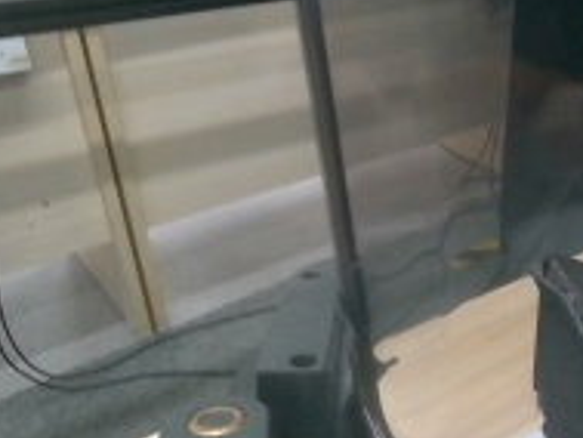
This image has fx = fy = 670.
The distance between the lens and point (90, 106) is 1.235 metres.
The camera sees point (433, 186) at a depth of 0.092 metres.
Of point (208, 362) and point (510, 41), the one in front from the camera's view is point (510, 41).
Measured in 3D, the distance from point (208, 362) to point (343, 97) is 1.343 metres.
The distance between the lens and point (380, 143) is 0.087 metres.
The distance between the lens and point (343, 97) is 0.083 metres.
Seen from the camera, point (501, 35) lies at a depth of 0.089 metres.
